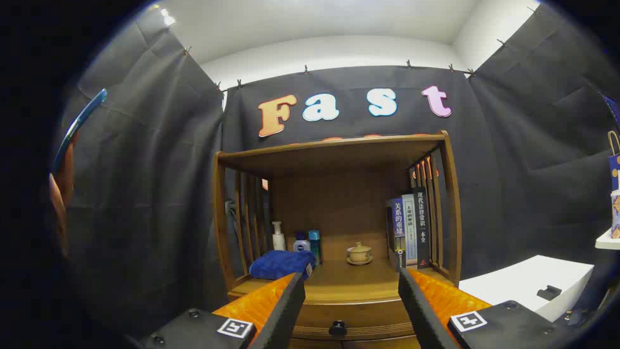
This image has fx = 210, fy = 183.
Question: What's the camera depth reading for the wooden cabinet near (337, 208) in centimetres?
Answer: 83.9 centimetres

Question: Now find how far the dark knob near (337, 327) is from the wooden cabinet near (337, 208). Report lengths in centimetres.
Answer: 54.8 centimetres

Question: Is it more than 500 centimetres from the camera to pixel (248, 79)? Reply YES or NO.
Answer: NO

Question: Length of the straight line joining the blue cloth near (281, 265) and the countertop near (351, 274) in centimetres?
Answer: 22.9 centimetres

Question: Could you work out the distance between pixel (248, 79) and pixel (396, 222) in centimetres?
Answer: 228.2 centimetres

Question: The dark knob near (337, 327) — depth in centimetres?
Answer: 35.8 centimetres

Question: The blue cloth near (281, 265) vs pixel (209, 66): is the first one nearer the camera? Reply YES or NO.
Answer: YES

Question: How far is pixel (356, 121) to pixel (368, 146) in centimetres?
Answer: 123.7 centimetres

